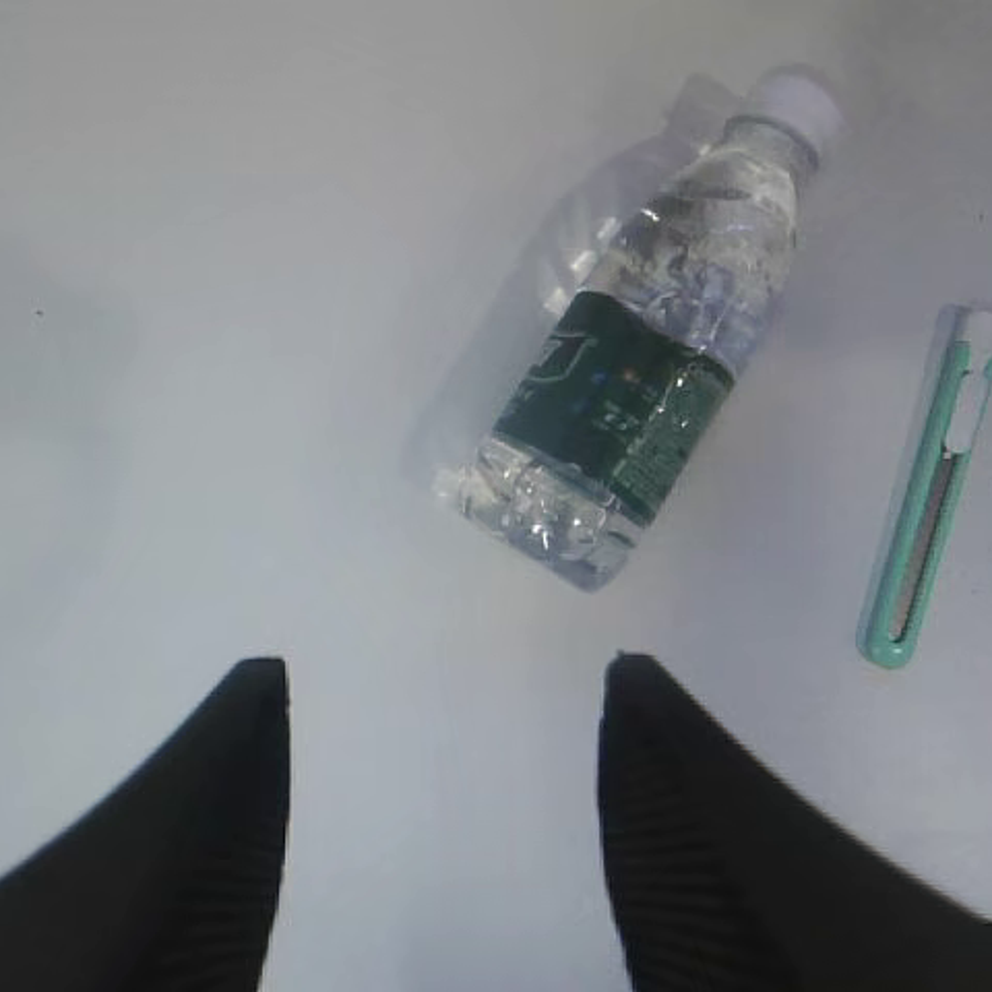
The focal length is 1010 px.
The gap from the gripper tips to the green knife at 926,497 is around 11.6 inches.
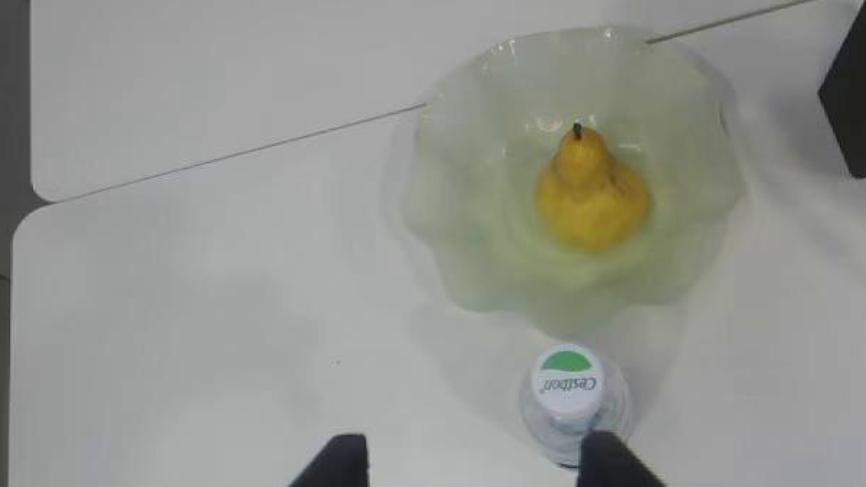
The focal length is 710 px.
The gap from the gripper tips to the bottle cap at 568,380 is around 7.4 inches.
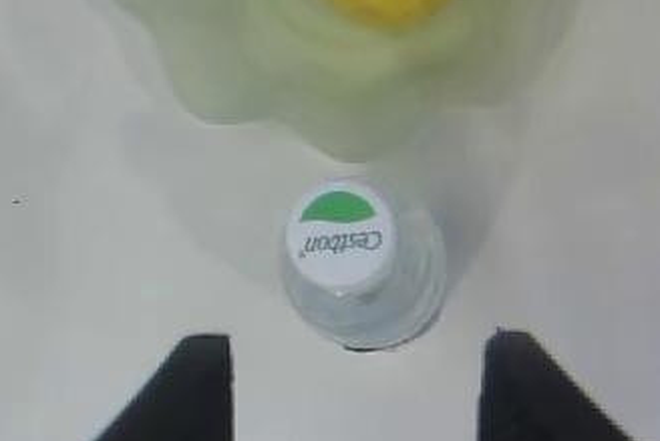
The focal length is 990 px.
The gap from the gripper tips to the bottle cap at 345,240 is around 6.2 inches.
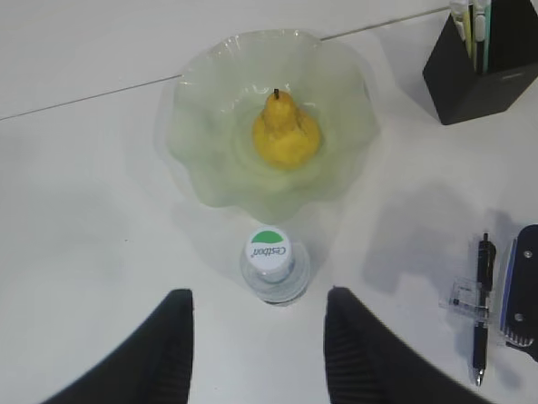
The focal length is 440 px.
The gap from the gripper tips to the pear at 284,136 is around 13.5 inches.
